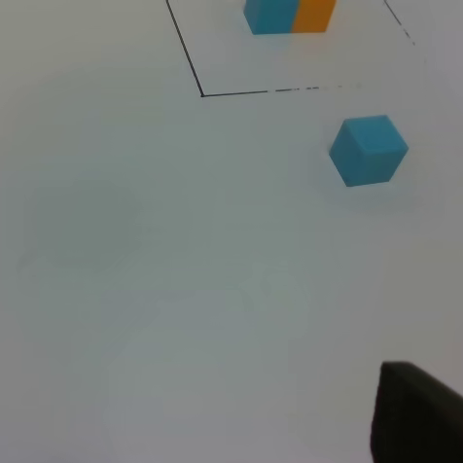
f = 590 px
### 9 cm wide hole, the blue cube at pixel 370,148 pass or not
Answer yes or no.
yes

